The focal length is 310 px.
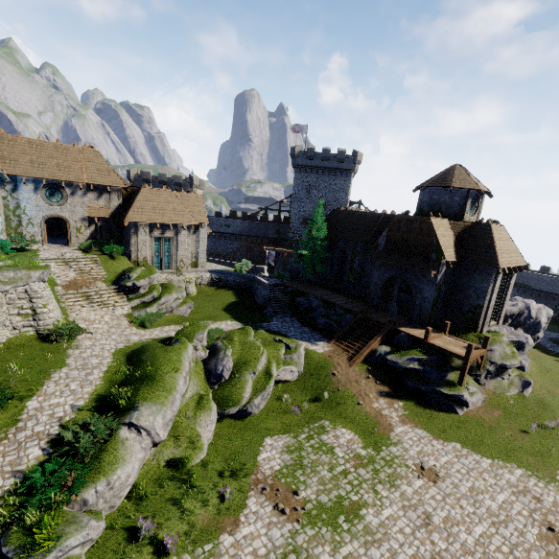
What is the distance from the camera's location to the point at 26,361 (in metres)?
17.1

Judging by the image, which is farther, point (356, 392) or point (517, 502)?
point (356, 392)

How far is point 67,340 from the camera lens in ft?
65.1

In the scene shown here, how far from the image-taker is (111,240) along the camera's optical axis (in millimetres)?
29816

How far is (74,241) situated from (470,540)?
35515mm

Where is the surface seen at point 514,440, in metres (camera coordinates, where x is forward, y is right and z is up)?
(18.67, 14.77, -10.12)

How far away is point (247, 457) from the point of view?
14.4m

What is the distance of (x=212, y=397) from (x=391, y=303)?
20.7 m

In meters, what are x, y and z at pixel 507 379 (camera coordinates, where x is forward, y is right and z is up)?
(23.20, 17.73, -7.75)

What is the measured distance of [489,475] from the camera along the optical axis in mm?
15824

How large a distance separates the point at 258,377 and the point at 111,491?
9.83m

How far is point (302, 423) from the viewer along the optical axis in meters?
18.6

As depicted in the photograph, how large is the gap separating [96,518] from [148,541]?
2.14 meters

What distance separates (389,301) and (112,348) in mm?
24974

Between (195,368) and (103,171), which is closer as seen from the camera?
(195,368)

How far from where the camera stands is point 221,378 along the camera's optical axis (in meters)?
19.0

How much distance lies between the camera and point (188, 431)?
15.7 meters

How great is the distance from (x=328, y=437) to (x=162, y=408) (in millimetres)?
9428

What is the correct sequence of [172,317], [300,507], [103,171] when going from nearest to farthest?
[300,507] < [172,317] < [103,171]

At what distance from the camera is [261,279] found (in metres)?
34.3

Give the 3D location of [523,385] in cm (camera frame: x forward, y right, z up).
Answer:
(2317, 1894, -828)

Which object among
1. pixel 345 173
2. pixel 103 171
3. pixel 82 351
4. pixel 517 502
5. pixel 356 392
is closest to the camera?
pixel 517 502

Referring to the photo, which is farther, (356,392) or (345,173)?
(345,173)
